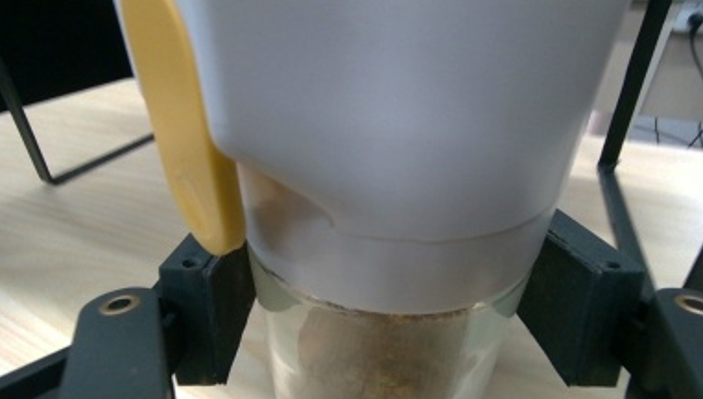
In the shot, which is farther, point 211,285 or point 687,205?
point 687,205

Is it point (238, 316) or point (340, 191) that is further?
point (238, 316)

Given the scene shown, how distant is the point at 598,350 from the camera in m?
0.075

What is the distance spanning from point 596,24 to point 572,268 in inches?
1.81

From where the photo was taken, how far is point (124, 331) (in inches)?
2.39

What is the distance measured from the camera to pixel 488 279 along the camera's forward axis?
0.065 metres

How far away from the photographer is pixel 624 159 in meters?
0.392

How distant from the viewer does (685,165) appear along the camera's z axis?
38.4 cm

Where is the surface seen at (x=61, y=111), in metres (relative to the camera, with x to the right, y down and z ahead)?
(-0.378, -0.114, 0.512)

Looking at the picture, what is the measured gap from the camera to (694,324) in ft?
0.202

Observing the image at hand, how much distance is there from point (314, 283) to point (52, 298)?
230mm

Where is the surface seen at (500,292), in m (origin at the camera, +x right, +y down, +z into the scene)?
(0.026, 0.016, 0.069)

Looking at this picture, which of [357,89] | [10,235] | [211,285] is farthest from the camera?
[10,235]

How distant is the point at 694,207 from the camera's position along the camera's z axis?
0.317 meters

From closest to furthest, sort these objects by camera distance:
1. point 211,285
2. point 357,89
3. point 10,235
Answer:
point 357,89, point 211,285, point 10,235

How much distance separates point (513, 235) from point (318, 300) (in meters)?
0.033

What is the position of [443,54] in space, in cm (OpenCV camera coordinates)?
(1.0, -1.6, 4.3)

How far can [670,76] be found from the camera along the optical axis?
1.137 meters

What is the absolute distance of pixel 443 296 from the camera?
0.208 ft

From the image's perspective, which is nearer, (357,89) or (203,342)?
(357,89)

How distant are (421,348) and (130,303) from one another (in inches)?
1.98

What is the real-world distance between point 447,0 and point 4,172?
46.0 cm
